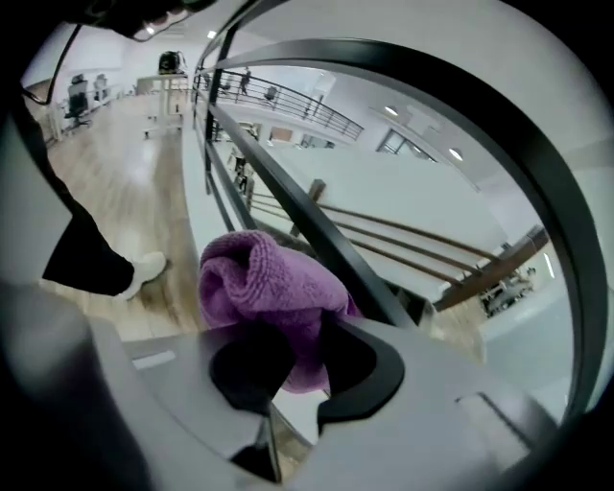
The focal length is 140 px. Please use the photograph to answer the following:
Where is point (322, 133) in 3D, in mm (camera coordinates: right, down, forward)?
(507, -4394, 5005)

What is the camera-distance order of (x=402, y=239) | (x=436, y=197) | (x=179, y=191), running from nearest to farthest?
(x=179, y=191) → (x=436, y=197) → (x=402, y=239)

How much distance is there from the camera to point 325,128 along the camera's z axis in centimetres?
505.9

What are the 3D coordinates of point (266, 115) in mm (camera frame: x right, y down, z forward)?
(-1332, -3839, 3418)

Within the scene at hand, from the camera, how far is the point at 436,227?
103.3 cm

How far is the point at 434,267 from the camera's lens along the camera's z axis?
43.11 inches

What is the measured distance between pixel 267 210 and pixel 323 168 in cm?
158.3

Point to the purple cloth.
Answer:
(264, 289)

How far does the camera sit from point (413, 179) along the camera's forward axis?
3.592 ft

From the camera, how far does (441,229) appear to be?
0.999 metres

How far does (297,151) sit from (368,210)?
1.507 m

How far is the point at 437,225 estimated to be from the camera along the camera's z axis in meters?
1.019

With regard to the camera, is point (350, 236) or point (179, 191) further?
point (350, 236)

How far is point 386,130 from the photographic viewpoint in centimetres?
532.9

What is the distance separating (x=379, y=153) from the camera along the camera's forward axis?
4.147 ft

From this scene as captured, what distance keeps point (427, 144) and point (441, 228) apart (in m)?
5.992

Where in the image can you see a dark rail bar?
(308, 227)

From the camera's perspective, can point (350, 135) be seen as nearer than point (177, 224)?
No

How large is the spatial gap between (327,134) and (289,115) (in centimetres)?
185.2
